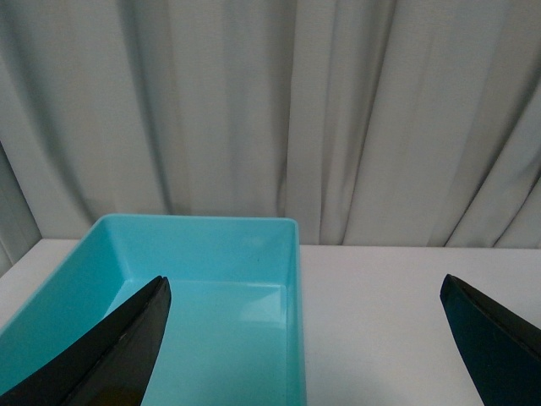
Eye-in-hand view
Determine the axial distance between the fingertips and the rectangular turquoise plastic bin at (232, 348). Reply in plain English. The approach-axis offset between the TCP and the rectangular turquoise plastic bin at (232, 348) is 169 mm.
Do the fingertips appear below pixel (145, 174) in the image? Yes.
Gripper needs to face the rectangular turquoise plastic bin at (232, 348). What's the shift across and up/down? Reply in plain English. In the wrist camera view, aligning the jaws with the rectangular turquoise plastic bin at (232, 348) takes a move of 51 mm to the left and 254 mm down.
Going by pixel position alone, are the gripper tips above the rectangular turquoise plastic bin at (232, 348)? Yes.
